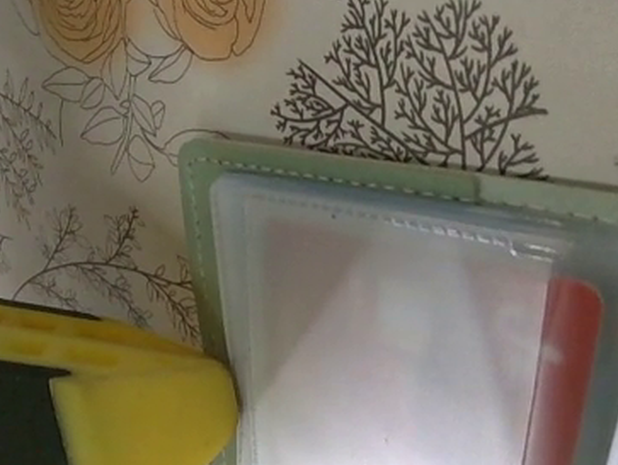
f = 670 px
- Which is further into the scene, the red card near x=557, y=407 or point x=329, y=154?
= point x=329, y=154
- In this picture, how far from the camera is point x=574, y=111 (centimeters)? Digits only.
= 8.6
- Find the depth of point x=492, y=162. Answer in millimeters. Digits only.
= 94
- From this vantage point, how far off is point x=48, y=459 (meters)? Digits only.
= 0.102
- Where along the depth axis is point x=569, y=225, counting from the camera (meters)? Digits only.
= 0.086
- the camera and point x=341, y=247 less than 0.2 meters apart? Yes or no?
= yes
